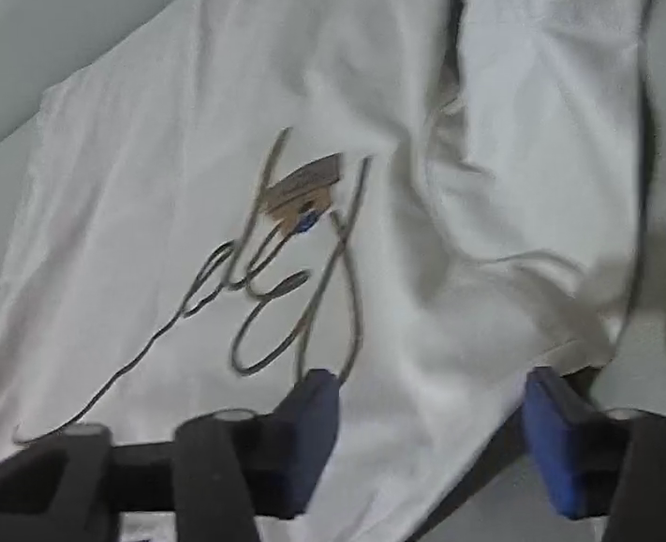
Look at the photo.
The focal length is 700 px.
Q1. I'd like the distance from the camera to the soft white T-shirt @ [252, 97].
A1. Roughly 17.7 in.

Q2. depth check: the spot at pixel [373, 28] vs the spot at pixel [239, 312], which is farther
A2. The spot at pixel [373, 28].

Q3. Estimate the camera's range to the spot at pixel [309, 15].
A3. Roughly 18.3 in.

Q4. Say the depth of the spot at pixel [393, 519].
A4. Roughly 8.8 in.

